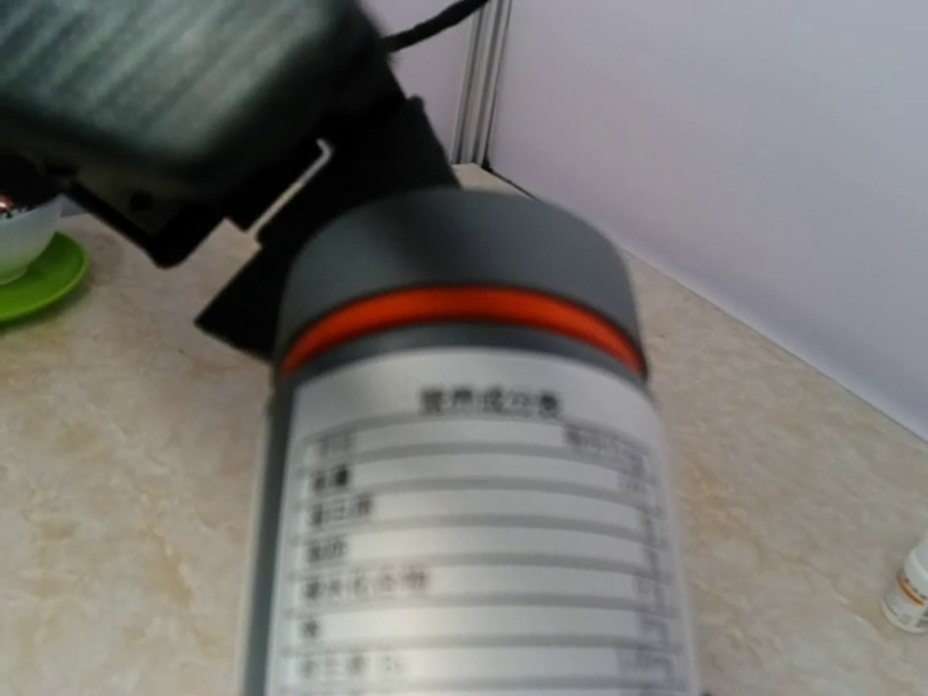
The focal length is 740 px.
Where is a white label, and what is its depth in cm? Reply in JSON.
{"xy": [474, 544], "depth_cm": 6.1}
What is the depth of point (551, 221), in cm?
8.6
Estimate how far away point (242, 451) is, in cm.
41.5
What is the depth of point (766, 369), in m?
0.582
